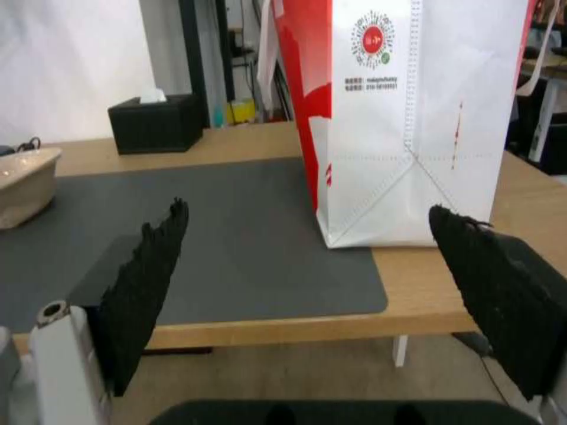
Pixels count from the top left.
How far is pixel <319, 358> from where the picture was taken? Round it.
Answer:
approximately 125cm
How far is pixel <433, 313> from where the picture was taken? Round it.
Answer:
approximately 33cm
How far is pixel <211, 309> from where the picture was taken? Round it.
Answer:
approximately 35cm
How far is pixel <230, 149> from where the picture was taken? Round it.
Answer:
approximately 74cm
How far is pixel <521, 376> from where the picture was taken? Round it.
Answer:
approximately 8cm
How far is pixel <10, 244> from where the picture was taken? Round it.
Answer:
approximately 47cm
